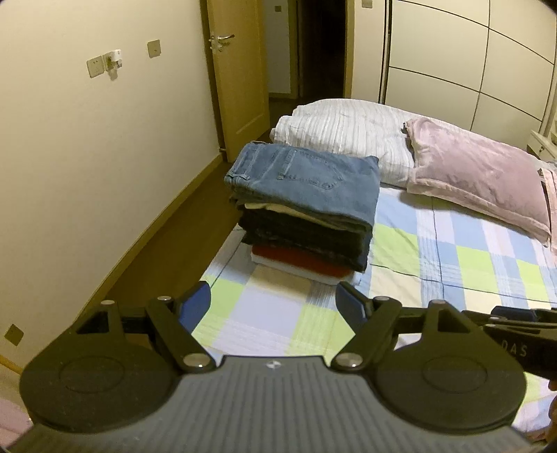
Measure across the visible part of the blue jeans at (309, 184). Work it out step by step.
True size ≈ 32.0 cm
Endpoints: (228, 171), (377, 196)
Size in the image = √((377 - 228)² + (196 - 171)²) = 151 px
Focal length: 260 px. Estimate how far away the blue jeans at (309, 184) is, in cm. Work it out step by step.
Depth = focal length · true size / size in the image = 260 · 32.0 / 151 = 55.1 cm
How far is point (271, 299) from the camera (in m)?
0.575
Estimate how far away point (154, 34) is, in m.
1.007
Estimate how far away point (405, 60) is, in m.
1.613
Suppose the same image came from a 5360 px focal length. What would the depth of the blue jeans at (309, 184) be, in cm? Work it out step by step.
Depth = focal length · true size / size in the image = 5360 · 32.0 / 151 = 1135.9 cm
